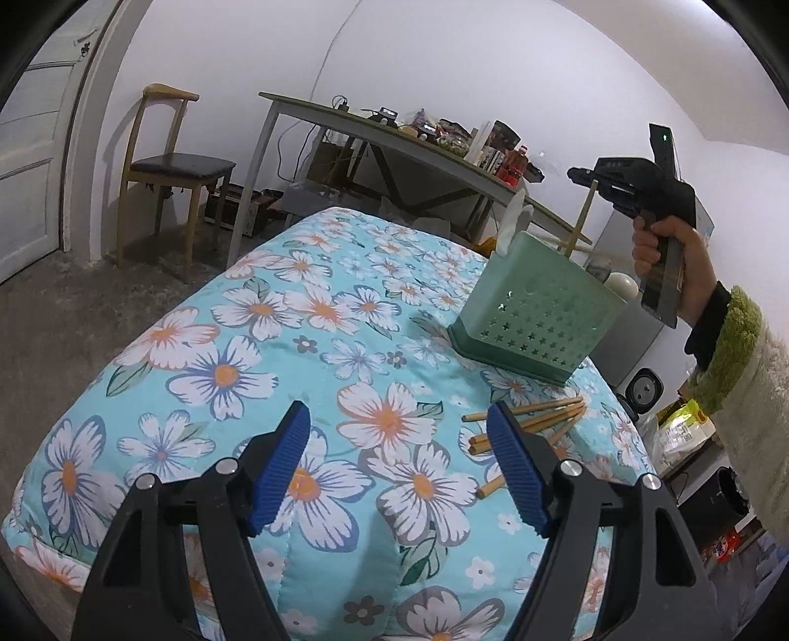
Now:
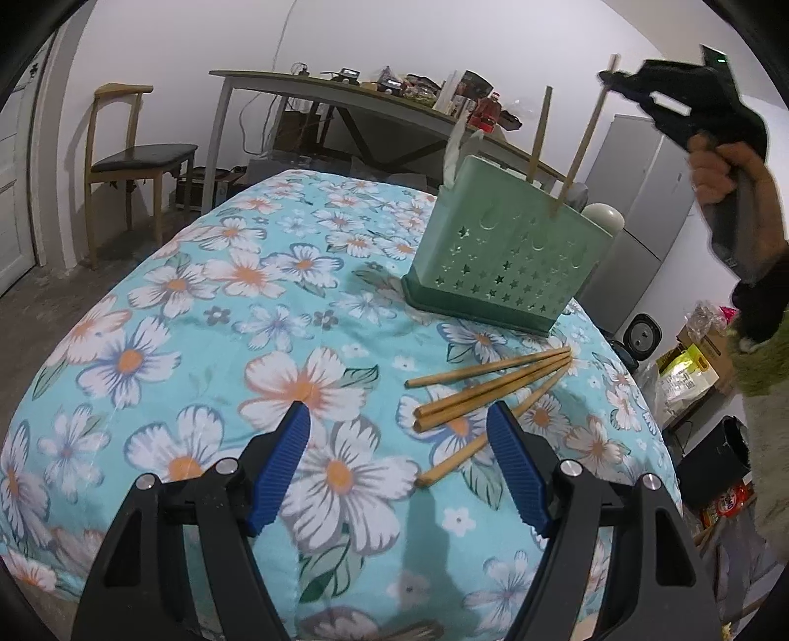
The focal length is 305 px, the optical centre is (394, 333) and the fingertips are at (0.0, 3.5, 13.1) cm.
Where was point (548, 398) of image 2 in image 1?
[566, 438]
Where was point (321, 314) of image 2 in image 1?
[392, 354]
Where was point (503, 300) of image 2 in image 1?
[532, 353]
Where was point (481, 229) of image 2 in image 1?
[524, 293]
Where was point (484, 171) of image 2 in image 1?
[533, 246]
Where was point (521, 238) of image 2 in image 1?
[554, 303]
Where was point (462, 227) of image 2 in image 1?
[510, 290]
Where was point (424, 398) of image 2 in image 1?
[476, 430]
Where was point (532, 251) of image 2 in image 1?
[561, 314]
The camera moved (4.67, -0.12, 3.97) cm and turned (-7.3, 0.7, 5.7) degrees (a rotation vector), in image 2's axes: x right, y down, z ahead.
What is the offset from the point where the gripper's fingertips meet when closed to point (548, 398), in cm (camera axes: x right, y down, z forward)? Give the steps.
In image 1: (566, 438)
Lens distortion: too large to triangulate
Depth: about 22.6 cm
Right of the camera: about 12.8 cm
Down from the camera: about 5.4 cm
Offset = (right, down, depth) - fingertips = (12.8, 5.4, 22.6) - (0.0, 3.5, 13.1) = (12.8, 1.9, 9.5) cm
Between the fingers? no
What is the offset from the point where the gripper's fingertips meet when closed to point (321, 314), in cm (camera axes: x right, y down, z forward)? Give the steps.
In image 1: (392, 354)
Lens distortion: small
Without the rotation = (392, 354) rotated by (7.3, -0.7, -5.7) degrees = (388, 315)
Disparity in x = 388 - 321 = 67 px
Pixels from centre = 388 - 394 = -6 px
Depth = (focal length * move right - pixels from centre * move ahead) / disparity = (305 * 4.67 - (-6) * 3.97) / 67 = (1424.35 - (-23.82)) / 67 = 1448.17 / 67 = 21.6 cm
Right of the camera: about -5.3 cm
Down from the camera: about -1.4 cm
Offset = (right, down, depth) - fingertips = (-5.3, -1.4, 21.6) - (0.0, 3.5, 13.1) = (-5.3, -4.9, 8.5) cm
Between the fingers? no
